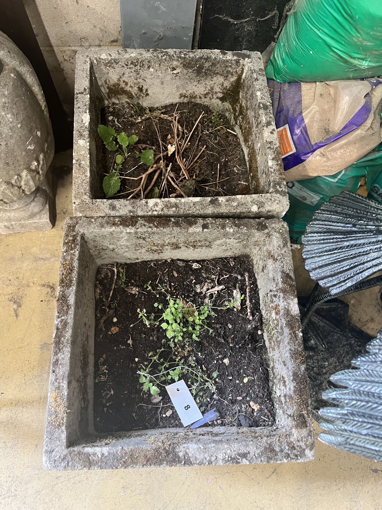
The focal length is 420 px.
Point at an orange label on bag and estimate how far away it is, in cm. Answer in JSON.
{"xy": [286, 141], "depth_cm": 96.0}
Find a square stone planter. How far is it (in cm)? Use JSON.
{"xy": [80, 344], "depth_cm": 74.4}
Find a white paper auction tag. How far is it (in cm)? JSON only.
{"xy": [184, 403], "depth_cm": 79.6}
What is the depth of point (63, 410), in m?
0.669
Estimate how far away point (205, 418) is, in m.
0.787
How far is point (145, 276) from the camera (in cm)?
87.8
